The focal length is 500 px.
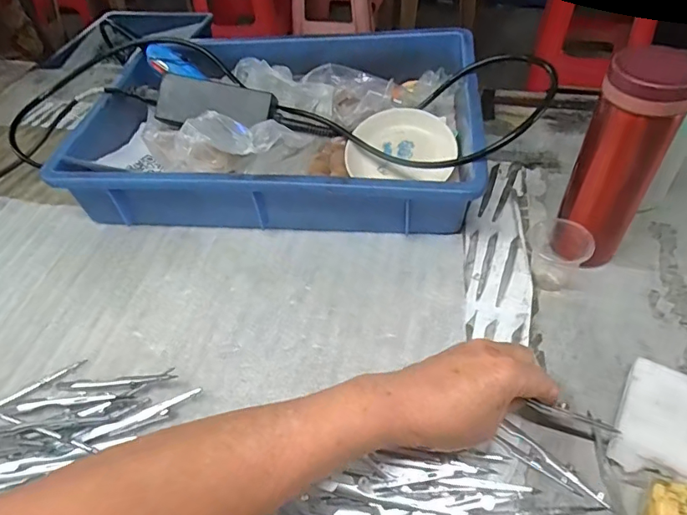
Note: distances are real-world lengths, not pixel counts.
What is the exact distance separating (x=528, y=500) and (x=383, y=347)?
0.154 meters

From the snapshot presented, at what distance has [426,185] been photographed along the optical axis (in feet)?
1.488

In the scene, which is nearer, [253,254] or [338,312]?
[338,312]

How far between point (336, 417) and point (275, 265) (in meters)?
0.237

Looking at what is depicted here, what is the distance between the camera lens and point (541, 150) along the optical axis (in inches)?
22.38

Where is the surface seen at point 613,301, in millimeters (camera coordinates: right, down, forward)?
(237, 38, 437)

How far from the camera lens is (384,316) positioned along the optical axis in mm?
442

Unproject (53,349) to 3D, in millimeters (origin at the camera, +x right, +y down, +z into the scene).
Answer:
(-255, 81, 439)

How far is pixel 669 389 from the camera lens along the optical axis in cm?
36.1

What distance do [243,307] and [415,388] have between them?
213 mm

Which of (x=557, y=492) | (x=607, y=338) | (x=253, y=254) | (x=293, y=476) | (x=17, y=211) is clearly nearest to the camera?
(x=293, y=476)

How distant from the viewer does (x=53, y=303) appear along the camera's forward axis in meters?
0.477

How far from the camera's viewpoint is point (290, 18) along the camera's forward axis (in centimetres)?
183.7

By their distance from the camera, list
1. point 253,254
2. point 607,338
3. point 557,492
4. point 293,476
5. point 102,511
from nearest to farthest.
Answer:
point 102,511
point 293,476
point 557,492
point 607,338
point 253,254

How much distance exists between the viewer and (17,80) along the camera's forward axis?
71.5cm

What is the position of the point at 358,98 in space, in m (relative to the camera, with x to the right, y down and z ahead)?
(0.018, -0.184, 0.574)

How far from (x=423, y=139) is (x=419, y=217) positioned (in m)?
0.119

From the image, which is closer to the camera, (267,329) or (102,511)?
(102,511)

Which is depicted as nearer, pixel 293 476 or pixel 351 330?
pixel 293 476

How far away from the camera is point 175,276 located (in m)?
0.484

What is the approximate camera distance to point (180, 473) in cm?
23.3

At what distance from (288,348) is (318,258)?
0.101 metres

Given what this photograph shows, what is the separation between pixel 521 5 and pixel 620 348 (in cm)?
188.0
